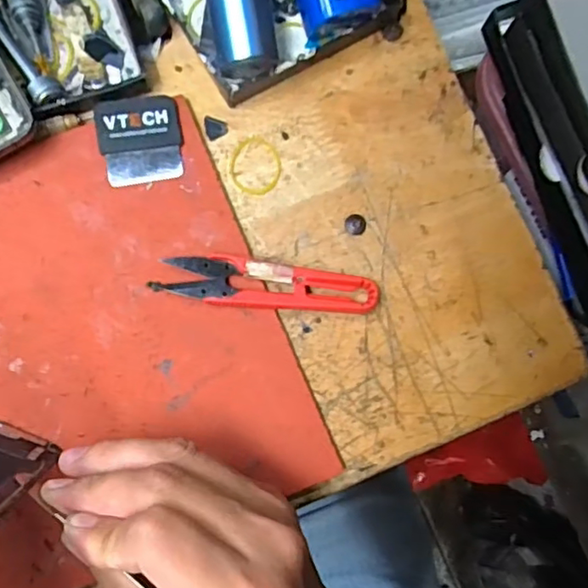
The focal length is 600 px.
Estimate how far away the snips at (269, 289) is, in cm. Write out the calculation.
Edge pixels: (151, 282), (378, 304)
Actual size ≈ 11.0 cm
Size in pixels = √((378 − 151)² + (304 − 282)²) = 228 px
Depth = focal length × actual size / size in pixels = 600 × 11.0 / 228 = 28.9 cm
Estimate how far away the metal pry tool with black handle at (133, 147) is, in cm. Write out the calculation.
Edge pixels: (133, 98), (147, 184)
Actual size ≈ 4.3 cm
Size in pixels = √((147 − 133)² + (184 − 98)²) = 87 px
Depth = focal length × actual size / size in pixels = 600 × 4.3 / 87 = 29.7 cm
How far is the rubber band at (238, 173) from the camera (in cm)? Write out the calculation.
Edge pixels: (255, 136), (255, 196)
Actual size ≈ 3.0 cm
Size in pixels = 196 − 136 = 60 px
Depth = focal length × actual size / size in pixels = 600 × 3.0 / 60 = 30.0 cm
